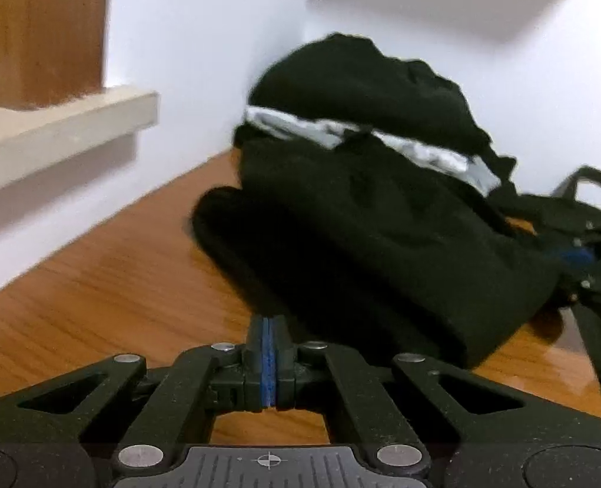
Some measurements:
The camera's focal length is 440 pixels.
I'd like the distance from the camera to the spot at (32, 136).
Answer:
It's 19.8 cm away.
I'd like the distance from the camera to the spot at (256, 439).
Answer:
It's 19.6 cm away.
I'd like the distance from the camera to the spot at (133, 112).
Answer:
It's 28.6 cm away.
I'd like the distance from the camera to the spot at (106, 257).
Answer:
It's 30.4 cm away.
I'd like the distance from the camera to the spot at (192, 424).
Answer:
It's 7.5 cm away.
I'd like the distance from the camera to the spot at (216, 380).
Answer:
It's 9.6 cm away.
